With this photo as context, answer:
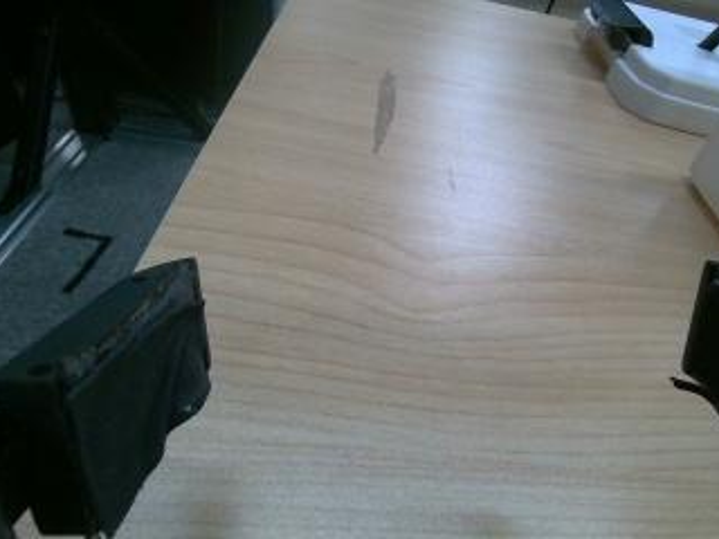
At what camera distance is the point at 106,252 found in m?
1.13

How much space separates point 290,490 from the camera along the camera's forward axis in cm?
11.8

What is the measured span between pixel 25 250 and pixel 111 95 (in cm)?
52.0

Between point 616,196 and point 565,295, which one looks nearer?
point 565,295

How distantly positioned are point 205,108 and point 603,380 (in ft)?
5.02

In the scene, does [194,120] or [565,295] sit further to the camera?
[194,120]

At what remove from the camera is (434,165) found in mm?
227

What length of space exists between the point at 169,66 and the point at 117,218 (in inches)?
19.08

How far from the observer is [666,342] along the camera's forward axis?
6.64 inches

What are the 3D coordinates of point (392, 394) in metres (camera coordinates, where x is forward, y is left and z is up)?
(0.140, -0.010, -0.036)

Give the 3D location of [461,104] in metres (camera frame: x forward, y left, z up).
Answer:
(0.277, -0.059, 0.095)

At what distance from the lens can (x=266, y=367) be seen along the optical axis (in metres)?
0.14

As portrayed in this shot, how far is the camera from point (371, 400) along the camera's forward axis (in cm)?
13.8

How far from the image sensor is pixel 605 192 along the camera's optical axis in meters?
0.23

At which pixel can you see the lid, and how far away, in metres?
(681, 68), 0.289 metres

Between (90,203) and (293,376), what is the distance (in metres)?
1.27

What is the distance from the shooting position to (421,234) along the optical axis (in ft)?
0.62
